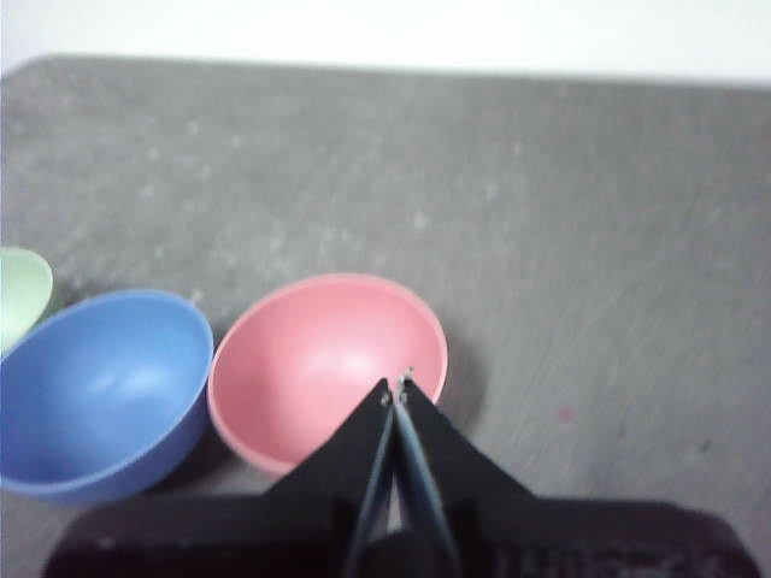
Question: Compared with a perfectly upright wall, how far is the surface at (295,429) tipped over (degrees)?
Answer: 63

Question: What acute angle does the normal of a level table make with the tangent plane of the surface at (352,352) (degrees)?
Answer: 45

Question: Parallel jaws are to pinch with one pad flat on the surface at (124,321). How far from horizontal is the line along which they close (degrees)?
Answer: 14

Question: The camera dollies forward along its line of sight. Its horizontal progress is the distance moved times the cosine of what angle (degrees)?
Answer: 46

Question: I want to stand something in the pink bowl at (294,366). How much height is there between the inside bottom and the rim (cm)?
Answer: 7

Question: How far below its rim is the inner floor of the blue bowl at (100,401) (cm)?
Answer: 7

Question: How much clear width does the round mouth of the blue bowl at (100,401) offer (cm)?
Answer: 14

